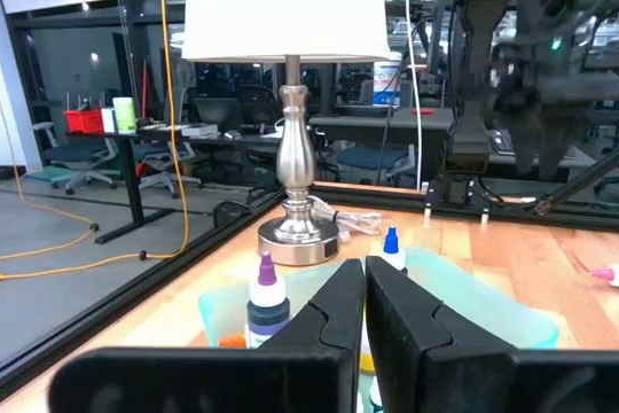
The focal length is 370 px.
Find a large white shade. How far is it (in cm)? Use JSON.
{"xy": [240, 30], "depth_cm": 47.1}
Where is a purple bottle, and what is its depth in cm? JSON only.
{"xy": [267, 308], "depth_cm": 24.5}
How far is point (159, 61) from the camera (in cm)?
305.9
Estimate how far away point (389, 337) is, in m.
0.08
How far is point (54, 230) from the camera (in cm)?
240.6
